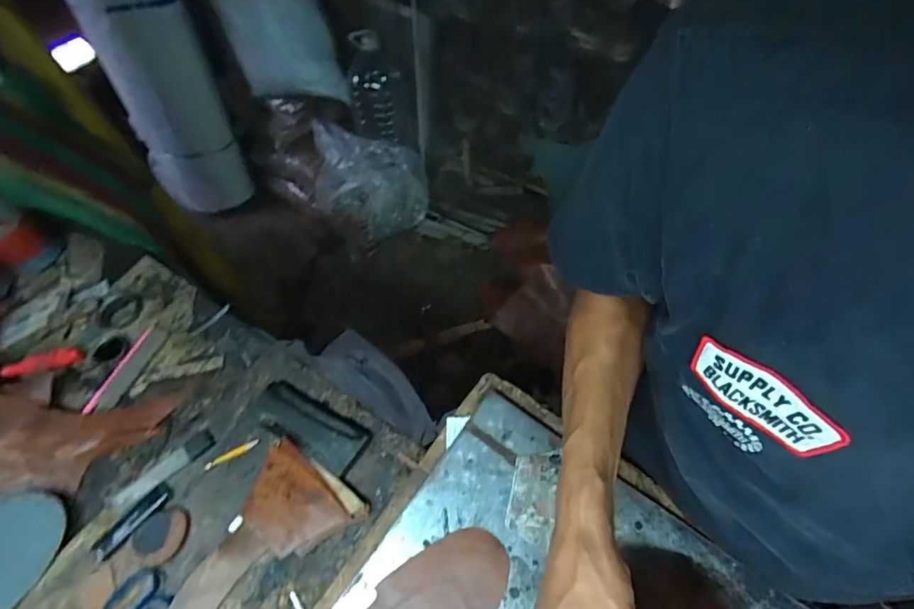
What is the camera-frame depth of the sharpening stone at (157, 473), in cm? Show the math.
Edge pixels: (112, 506), (212, 434)
True size across the line of sight ~ 14.1 cm
Size in the image = sqrt((212 - 112)**2 + (506 - 434)**2) = 123 px
Focal length ~ 470 px
Distance = focal length * true size / size in the image = 470 * 14.1 / 123 = 53.9 cm
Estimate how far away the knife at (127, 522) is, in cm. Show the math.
Edge pixels: (95, 555), (170, 486)
True size across the line of sight ~ 10.9 cm
Size in the image = sqrt((170 - 95)**2 + (555 - 486)**2) = 102 px
Distance = focal length * true size / size in the image = 470 * 10.9 / 102 = 50.2 cm
